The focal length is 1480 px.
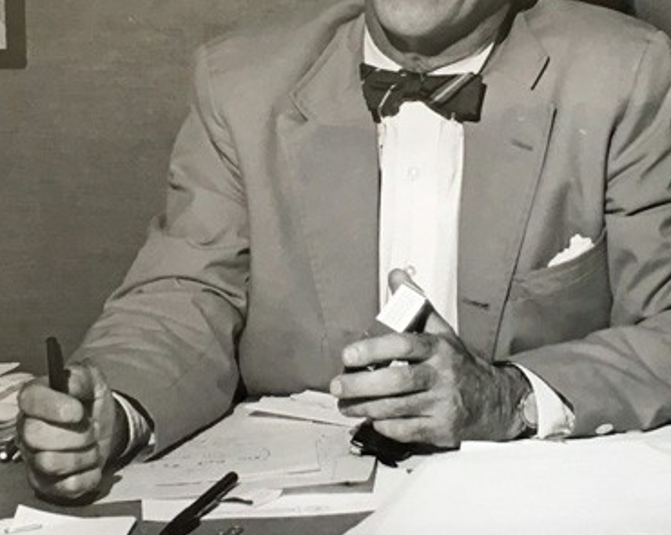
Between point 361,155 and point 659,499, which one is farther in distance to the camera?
point 361,155

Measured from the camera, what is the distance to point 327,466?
117 cm

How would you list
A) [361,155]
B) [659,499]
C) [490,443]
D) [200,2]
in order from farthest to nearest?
[200,2]
[361,155]
[490,443]
[659,499]

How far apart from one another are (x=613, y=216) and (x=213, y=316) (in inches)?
17.9

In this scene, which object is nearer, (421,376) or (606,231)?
(421,376)

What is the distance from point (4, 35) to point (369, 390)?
1.56 meters

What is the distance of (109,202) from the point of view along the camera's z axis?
260cm

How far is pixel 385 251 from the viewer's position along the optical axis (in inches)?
69.7

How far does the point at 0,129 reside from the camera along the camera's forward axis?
2.58 metres

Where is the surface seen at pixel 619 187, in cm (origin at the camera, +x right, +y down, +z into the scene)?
(31, -9, 163)

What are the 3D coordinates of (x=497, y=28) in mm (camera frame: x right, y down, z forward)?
(191, -282, 1732)

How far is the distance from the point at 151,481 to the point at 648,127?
2.44 ft

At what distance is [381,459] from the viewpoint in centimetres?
121

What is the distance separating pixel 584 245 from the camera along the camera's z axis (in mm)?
1643

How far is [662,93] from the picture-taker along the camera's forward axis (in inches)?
64.4

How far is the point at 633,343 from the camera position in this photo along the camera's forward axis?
1.40 meters

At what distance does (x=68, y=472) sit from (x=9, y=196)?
1.54m

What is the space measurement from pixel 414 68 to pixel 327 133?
0.16 metres

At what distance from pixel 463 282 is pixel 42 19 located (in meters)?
1.18

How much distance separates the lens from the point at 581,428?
1.34 metres

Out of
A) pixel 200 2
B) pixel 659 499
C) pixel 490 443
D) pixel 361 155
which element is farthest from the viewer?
pixel 200 2

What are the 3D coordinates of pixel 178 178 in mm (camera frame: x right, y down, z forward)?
(-179, -102, 1693)

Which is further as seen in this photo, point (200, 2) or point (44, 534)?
point (200, 2)
